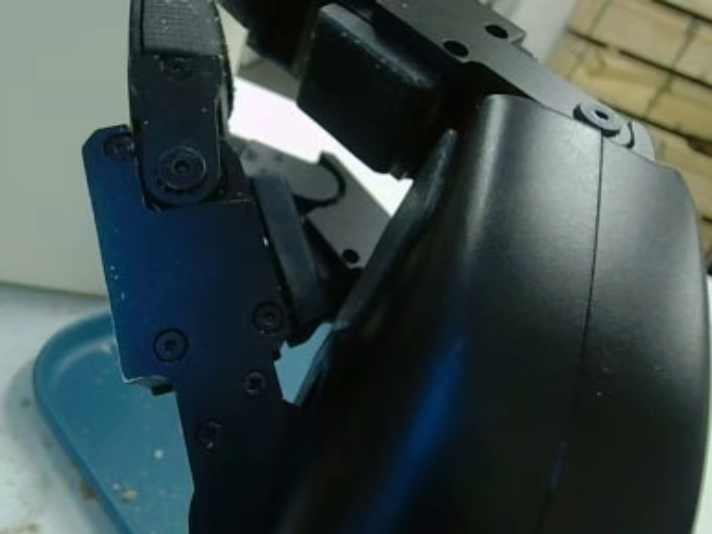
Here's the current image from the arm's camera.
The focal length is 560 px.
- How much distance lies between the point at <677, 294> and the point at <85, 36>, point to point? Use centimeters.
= 20.6
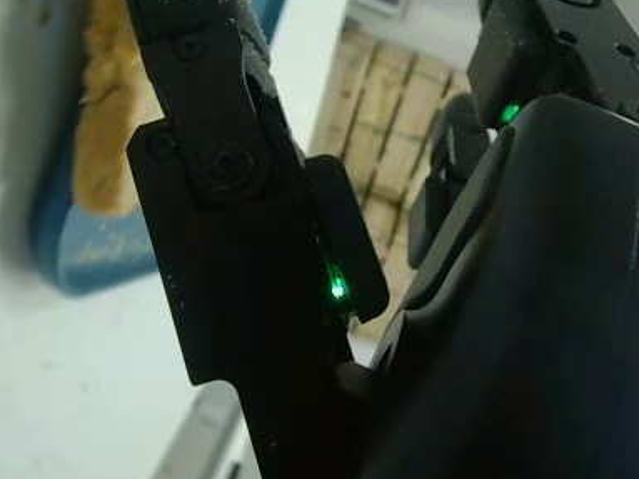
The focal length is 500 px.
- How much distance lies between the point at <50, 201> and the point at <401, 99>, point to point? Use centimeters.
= 358.1
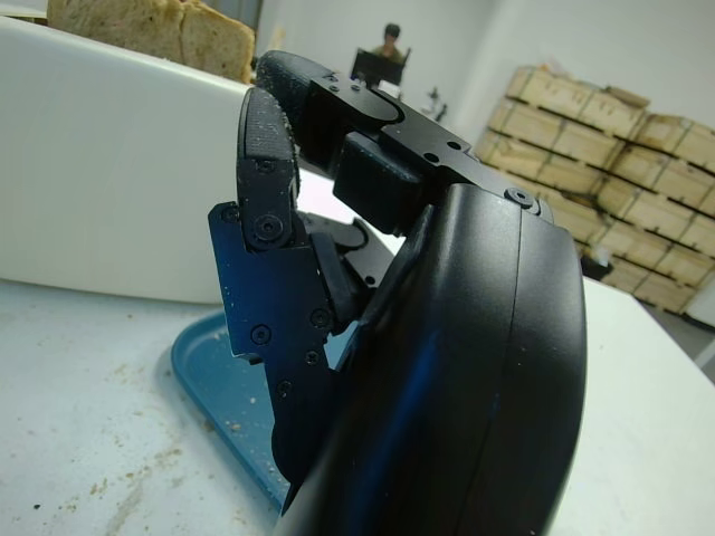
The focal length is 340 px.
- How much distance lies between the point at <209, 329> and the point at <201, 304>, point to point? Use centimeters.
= 3.4
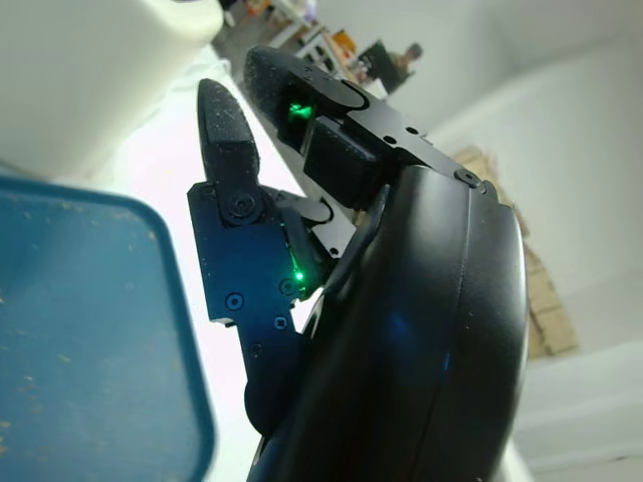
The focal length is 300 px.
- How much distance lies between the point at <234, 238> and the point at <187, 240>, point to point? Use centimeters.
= 26.0
